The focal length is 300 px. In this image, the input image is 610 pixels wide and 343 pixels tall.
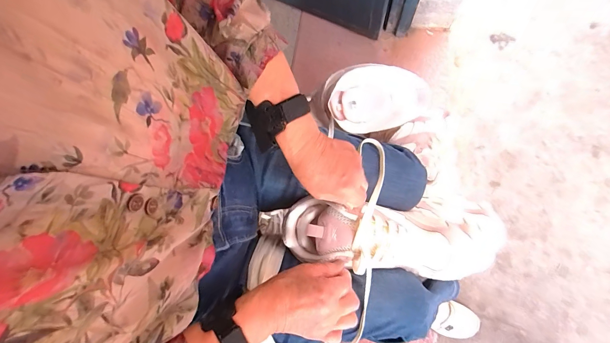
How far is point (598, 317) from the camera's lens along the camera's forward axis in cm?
79.1

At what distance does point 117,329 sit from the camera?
186 mm

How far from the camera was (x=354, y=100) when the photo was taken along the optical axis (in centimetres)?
70.7

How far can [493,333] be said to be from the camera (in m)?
0.781

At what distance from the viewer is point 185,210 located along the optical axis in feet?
0.763

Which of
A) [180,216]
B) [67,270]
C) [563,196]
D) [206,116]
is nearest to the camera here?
[67,270]

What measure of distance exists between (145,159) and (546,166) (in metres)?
1.078

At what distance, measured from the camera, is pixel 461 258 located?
1.365 feet

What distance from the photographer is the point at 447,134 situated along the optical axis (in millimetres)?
682

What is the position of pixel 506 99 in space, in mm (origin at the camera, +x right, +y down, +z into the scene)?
(641, -230, 945)

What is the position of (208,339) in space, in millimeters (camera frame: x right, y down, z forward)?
(-93, 162, 286)

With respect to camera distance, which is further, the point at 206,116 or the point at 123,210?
the point at 206,116

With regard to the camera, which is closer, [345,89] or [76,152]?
[76,152]

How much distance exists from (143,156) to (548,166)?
1086 mm

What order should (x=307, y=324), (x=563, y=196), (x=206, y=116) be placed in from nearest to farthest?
(x=206, y=116), (x=307, y=324), (x=563, y=196)

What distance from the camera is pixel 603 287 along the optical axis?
2.660 feet

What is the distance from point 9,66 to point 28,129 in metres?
0.028

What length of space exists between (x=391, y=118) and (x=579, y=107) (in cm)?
70.0

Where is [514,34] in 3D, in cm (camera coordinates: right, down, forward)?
(70.5, -46.0, 99.7)

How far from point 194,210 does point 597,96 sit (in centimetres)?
127.4

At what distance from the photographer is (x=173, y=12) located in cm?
20.3

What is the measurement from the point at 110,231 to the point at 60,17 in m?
0.117
